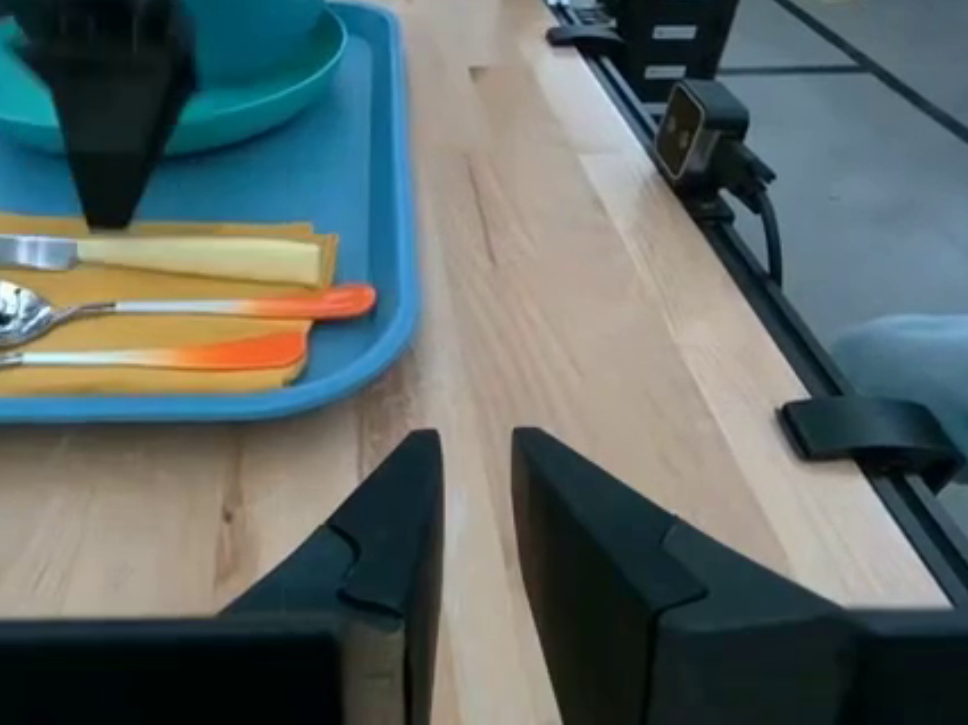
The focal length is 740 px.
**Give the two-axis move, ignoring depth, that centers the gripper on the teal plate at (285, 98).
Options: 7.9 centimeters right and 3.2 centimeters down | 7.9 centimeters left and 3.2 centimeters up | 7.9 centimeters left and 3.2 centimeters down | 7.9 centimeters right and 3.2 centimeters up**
7.9 centimeters left and 3.2 centimeters up

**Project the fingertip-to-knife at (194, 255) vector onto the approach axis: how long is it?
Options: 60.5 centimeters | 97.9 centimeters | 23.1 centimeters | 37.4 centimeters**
23.1 centimeters

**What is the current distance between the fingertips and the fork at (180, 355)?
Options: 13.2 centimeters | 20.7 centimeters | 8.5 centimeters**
20.7 centimeters

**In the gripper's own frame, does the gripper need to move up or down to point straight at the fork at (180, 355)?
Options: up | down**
down

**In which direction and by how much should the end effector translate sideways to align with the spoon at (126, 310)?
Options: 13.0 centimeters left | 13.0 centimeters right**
13.0 centimeters left

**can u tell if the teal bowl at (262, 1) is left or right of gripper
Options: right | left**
left

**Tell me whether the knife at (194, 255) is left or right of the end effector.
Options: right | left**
left

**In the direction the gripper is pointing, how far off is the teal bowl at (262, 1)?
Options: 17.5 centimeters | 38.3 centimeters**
38.3 centimeters

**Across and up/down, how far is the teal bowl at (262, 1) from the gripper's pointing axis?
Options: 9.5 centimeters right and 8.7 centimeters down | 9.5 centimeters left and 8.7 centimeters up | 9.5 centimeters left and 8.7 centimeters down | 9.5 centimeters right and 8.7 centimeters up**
9.5 centimeters left and 8.7 centimeters up

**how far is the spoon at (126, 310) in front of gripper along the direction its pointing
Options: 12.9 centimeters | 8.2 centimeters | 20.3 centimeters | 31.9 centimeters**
20.3 centimeters

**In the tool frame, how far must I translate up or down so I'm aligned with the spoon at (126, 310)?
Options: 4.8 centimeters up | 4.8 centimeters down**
4.8 centimeters down

